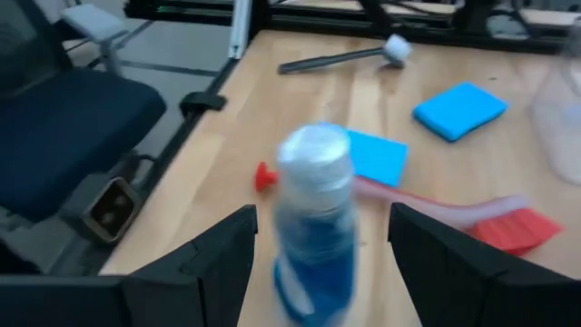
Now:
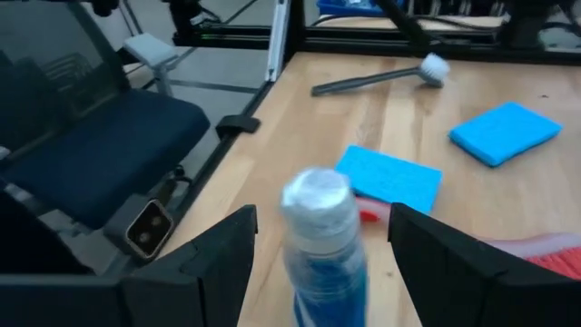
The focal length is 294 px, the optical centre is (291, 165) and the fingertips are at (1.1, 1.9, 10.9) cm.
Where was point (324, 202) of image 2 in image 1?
[325, 154]
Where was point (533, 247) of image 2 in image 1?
[489, 210]
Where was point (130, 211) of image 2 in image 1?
[89, 191]
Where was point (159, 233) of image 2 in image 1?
[123, 214]
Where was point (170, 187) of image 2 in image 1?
[133, 166]
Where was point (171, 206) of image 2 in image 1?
[135, 186]
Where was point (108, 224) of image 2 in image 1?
[62, 209]
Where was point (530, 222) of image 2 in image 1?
[485, 190]
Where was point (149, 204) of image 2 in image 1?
[111, 183]
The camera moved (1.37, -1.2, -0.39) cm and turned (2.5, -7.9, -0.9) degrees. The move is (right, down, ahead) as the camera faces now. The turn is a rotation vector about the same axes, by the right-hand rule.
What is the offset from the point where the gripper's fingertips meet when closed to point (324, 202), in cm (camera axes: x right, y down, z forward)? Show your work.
In image 1: (325, 154)
Lens distortion: small
With the camera's turn undone = (325, 154) rotated by (-2.5, 7.9, 0.9) degrees = (367, 168)
Disparity in x = 367 − 324 = 43 px
Pixels from centre = 367 − 291 = 76 px
Depth = (focal length × move right − pixels from centre × move ahead) / disparity = (294 × 1.37 − 76 × (-0.39)) / 43 = (402.78 − (-29.64)) / 43 = 432.42 / 43 = 10.1 cm
Right of the camera = (x − centre x) × depth / focal length = (324 − 291) × 10.1 / 294 = 1.1 cm
Down from the camera = (y − centre y) × depth / focal length = (202 − 165) × 10.1 / 294 = 1.3 cm
Offset = (right, down, depth) − fingertips = (1.1, 1.3, 10.1) − (1.1, 1.9, 10.9) = (0.0, -0.6, -0.8) cm
Between the fingers? yes
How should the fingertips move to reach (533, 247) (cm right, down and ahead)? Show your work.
In image 1: (489, 210)
Lens distortion: small
With the camera's turn undone = (489, 210) rotated by (-2.5, 7.9, 0.9) degrees = (556, 233)
Disparity in x = 556 − 533 = 23 px
Pixels from centre = 556 − 291 = 265 px
Depth = (focal length × move right − pixels from centre × move ahead) / disparity = (294 × 1.37 − 265 × (-0.39)) / 23 = (402.78 − (-103.35)) / 23 = 506.13 / 23 = 22.0 cm
Right of the camera ≈ 18.4 cm
Down from the camera ≈ 6.3 cm
Offset = (right, down, depth) − fingertips = (18.4, 6.3, 22.0) − (1.1, 1.9, 10.9) = (17.3, 4.4, 11.1) cm
Between the fingers? no
